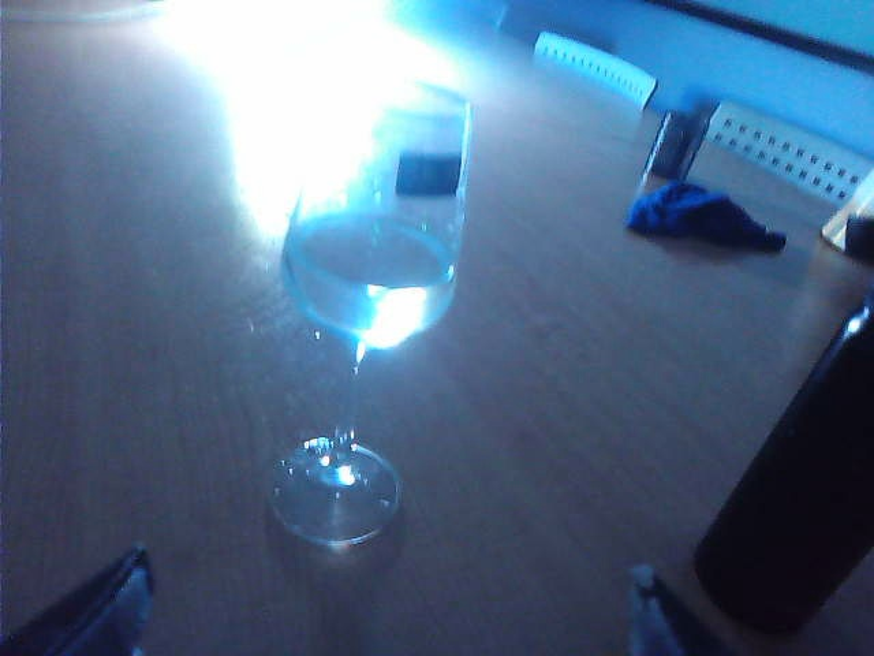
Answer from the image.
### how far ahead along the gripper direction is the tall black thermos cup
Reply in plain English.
The tall black thermos cup is 154 mm ahead.

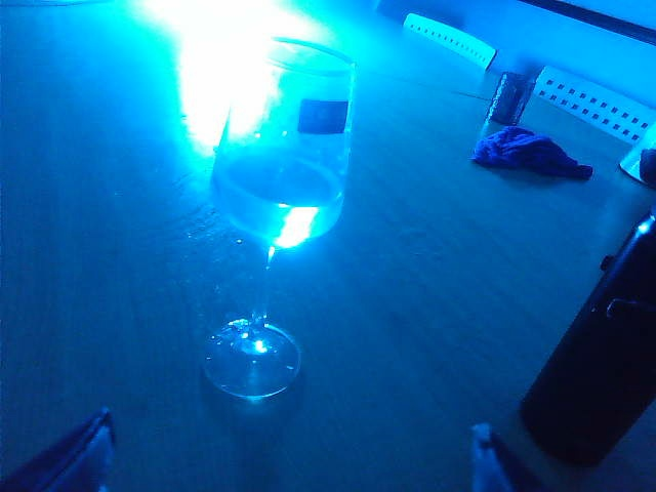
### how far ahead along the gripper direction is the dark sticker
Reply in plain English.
The dark sticker is 158 mm ahead.

